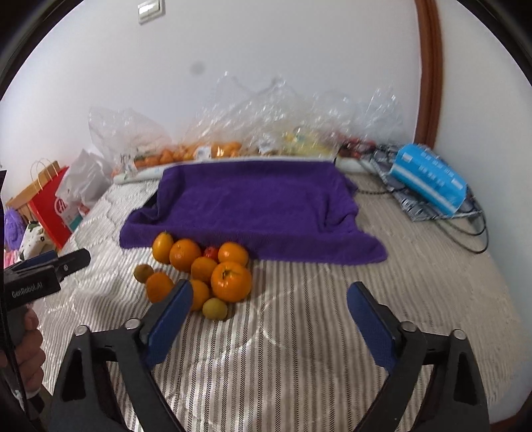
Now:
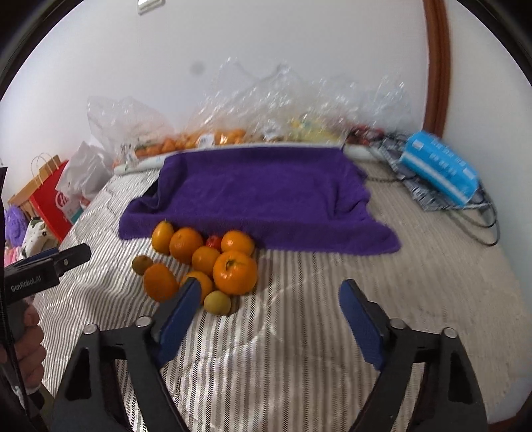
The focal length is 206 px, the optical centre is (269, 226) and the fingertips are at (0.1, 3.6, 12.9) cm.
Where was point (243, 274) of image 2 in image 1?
[238, 282]
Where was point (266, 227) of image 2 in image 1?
[260, 239]
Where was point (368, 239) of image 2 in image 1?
[356, 249]
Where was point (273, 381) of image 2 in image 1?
[266, 380]
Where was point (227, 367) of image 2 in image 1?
[224, 368]
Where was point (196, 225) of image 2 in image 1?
[194, 236]
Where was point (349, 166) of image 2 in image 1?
[339, 180]
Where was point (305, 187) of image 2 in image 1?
[298, 200]
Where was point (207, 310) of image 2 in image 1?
[206, 316]
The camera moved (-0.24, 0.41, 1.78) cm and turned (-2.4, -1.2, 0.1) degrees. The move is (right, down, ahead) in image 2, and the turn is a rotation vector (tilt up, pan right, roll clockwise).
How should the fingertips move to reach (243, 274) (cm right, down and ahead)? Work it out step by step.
Match in image 1: (238, 282)
Lens distortion: small
With the camera's turn undone = (238, 282) rotated by (2.4, 1.2, -0.1) degrees = (243, 273)
Shift in y = 273 - 274 = -1 px, too small to triangulate
Depth by eye ≈ 18.0 cm
Right of the camera ≈ -2.4 cm
Down from the camera ≈ 4.3 cm
Offset = (right, down, depth) - fingertips = (-2.4, 4.3, 18.0) - (0.1, 3.6, 12.9) = (-2.5, 0.7, 5.1) cm
Between the fingers? no
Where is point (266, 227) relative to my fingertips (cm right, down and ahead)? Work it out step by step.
Match in image 1: (260, 239)
Lens distortion: small
With the camera's turn undone = (260, 239) rotated by (2.4, 1.2, -0.1) degrees = (264, 230)
Shift in y = 230 - 227 = 3 px, too small to triangulate
Depth by eye ≈ 22.2 cm
Right of the camera = (x - centre x) · depth / focal length = (266 - 269) · 22.2 / 206 = -0.3 cm
Down from the camera = (y - centre y) · depth / focal length = (227 - 226) · 22.2 / 206 = 0.1 cm
Offset = (right, down, depth) - fingertips = (-0.3, 0.1, 22.2) - (0.1, 3.6, 12.9) = (-0.4, -3.5, 9.3) cm
Between the fingers? no
